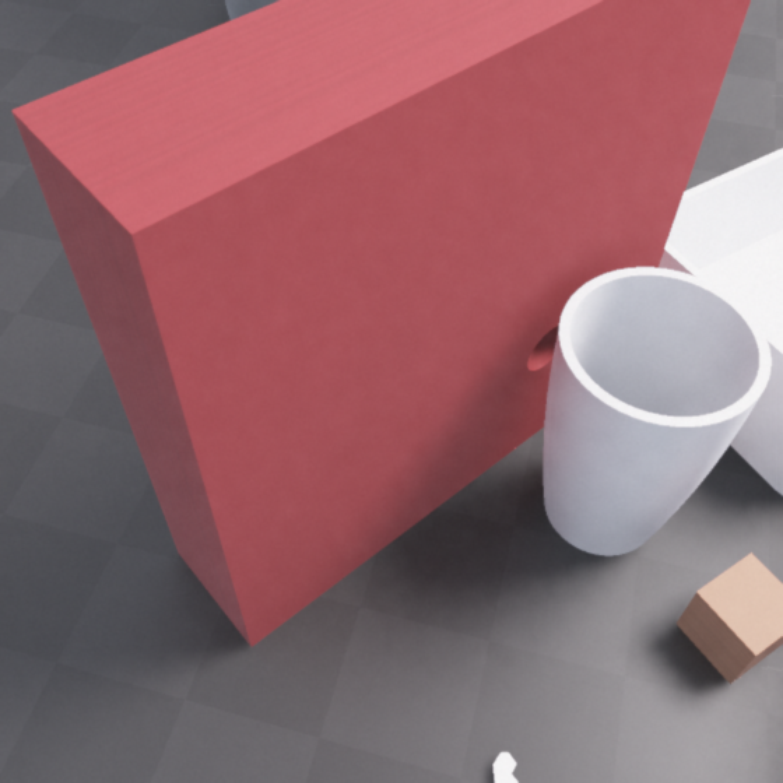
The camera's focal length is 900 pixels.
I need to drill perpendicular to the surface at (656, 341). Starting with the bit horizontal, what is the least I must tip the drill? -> 4 degrees
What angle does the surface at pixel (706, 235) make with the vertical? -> 0 degrees
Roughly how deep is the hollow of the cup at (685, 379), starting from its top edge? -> 8.2cm
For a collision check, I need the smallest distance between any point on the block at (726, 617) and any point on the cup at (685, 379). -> 2.2cm
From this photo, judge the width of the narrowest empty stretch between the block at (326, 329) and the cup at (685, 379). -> 0.8cm
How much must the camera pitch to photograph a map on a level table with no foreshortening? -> 38 degrees
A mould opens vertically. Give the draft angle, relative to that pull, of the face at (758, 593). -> 90 degrees
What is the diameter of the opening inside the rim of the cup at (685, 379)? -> 5.1cm
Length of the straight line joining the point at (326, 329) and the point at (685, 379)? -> 13.5cm
